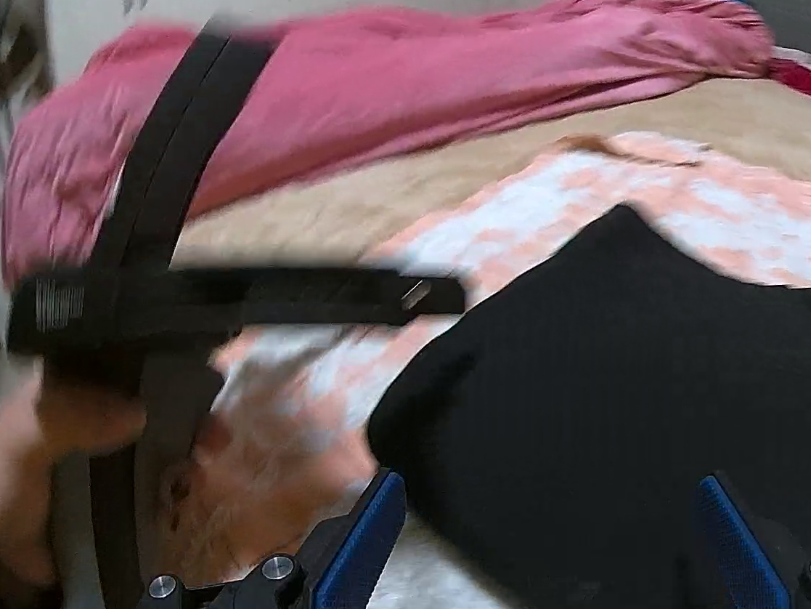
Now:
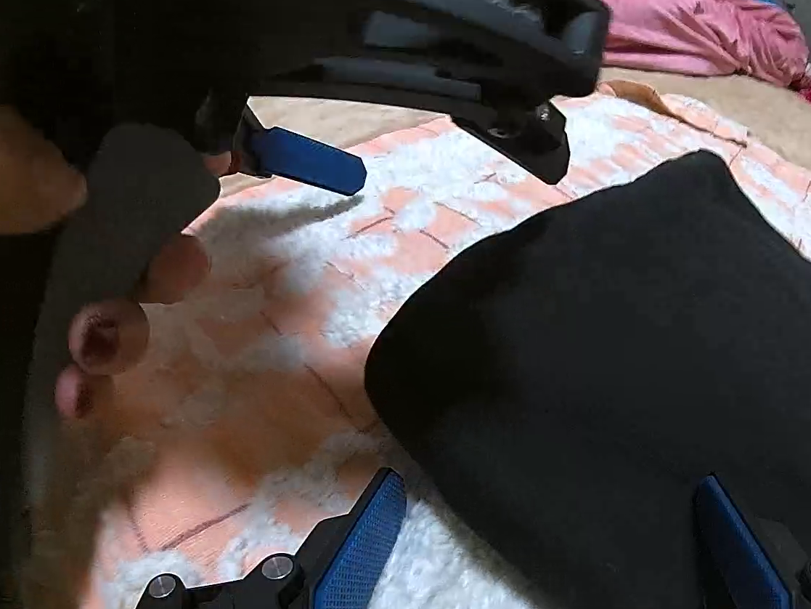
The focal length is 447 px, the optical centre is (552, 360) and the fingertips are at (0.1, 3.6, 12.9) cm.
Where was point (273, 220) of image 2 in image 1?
[291, 361]
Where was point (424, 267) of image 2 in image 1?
[405, 360]
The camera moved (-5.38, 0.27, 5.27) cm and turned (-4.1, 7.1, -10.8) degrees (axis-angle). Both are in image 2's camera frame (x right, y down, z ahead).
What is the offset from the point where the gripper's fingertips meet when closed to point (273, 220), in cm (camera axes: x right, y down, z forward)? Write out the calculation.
Match in image 1: (291, 361)
Lens distortion: too large to triangulate
Depth by eye ≈ 15.9 cm
Right of the camera ≈ -12.1 cm
Down from the camera ≈ -6.1 cm
From the fingertips = (right, down, depth) - fingertips = (-12.1, -6.1, 15.9) - (0.1, 3.6, 12.9) = (-12.2, -9.7, 3.0) cm
Between the fingers? no
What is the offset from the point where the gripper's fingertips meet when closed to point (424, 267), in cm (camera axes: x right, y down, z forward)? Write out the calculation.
Match in image 1: (405, 360)
Lens distortion: small
With the camera's turn undone = (405, 360) rotated by (4.1, -7.1, 10.8) degrees = (346, 293)
Disparity in x = 346 - 424 = -78 px
Pixels from centre = 346 - 552 = -206 px
Depth = (focal length × move right - pixels from centre × move ahead) / disparity = (447 × (-5.38) - (-206) × 5.27) / (-78) = (-2404.86 - (-1085.62)) / (-78) = -1319.24 / (-78) = 16.9 cm
Right of the camera ≈ -5.0 cm
Down from the camera ≈ -3.7 cm
From the fingertips = (right, down, depth) - fingertips = (-5.0, -3.7, 16.9) - (0.1, 3.6, 12.9) = (-5.1, -7.3, 4.0) cm
Between the fingers? no
